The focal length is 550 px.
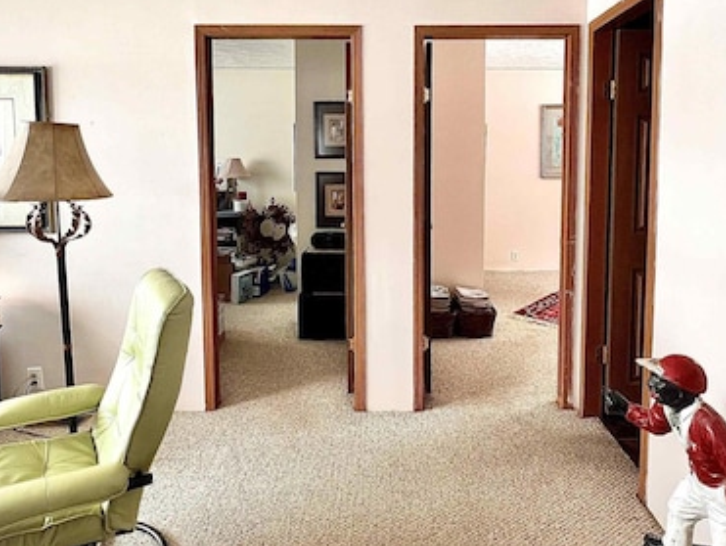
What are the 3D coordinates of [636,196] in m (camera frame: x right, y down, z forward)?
(1.43, -0.40, 2.75)

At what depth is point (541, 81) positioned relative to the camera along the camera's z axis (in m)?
6.18

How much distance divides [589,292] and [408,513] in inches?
56.7

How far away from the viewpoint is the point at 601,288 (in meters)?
2.91

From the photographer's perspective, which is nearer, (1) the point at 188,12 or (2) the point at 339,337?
(1) the point at 188,12

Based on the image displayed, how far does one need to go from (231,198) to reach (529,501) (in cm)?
472

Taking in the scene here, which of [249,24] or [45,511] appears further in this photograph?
[249,24]

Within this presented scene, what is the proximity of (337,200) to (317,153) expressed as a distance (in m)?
0.43

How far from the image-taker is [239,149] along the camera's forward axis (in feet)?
21.3

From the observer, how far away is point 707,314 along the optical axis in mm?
1714

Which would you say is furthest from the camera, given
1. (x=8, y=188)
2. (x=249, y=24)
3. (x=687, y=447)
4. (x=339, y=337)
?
(x=339, y=337)

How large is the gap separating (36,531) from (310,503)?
3.37ft

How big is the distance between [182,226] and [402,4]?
65.3 inches

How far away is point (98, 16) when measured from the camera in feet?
9.27

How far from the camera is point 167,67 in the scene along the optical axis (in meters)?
2.87

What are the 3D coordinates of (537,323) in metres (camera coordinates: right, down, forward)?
(1.49, 0.40, 4.68)

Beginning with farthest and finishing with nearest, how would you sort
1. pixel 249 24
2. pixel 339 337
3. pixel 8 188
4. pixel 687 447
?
1. pixel 339 337
2. pixel 249 24
3. pixel 8 188
4. pixel 687 447

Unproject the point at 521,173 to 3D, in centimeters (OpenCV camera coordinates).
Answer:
(193, -123, 647)

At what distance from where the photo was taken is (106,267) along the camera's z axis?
309cm

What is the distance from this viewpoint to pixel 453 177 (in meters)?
5.02

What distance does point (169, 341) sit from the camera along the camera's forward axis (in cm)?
175

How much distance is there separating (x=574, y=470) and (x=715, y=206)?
1.45 meters
